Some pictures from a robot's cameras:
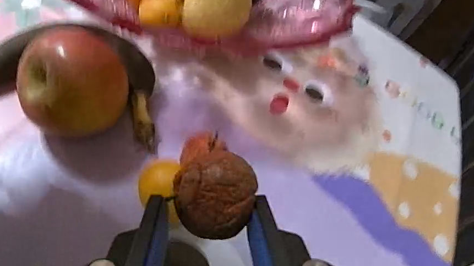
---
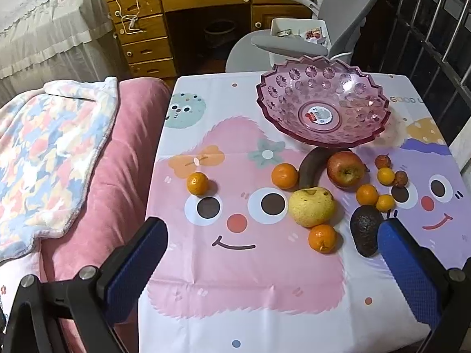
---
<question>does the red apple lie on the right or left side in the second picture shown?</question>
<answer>right</answer>
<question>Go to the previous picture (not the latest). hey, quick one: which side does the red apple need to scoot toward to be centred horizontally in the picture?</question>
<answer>right</answer>
